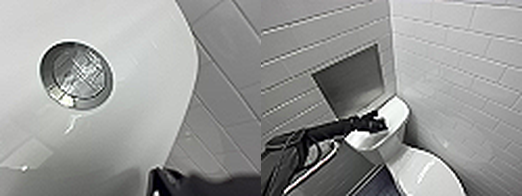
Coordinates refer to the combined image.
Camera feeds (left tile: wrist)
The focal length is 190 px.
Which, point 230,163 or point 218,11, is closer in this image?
point 218,11

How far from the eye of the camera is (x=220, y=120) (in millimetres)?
408

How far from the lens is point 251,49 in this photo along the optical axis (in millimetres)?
311

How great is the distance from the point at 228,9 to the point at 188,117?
244mm

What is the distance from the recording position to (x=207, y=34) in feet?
1.095

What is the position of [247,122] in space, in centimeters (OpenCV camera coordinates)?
(23.7, 4.9, 37.6)

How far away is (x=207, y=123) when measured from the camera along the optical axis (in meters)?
0.433

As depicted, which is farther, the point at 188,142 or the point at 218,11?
the point at 188,142

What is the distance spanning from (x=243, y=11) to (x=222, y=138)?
27.3cm

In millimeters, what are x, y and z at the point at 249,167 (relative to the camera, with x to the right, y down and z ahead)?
(282, 166, 435)

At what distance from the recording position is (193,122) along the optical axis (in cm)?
45.4

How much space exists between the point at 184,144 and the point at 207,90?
7.64 inches

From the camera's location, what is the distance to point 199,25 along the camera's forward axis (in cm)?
33.4

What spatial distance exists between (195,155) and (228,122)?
0.536 feet

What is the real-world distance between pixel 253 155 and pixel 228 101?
14.6cm

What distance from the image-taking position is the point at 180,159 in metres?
0.563

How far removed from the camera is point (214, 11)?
0.311 m

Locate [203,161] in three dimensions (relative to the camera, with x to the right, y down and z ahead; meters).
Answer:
(0.204, 0.178, 0.514)

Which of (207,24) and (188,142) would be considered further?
(188,142)

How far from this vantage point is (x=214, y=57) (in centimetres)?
34.9

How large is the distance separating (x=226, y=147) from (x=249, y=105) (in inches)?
5.22
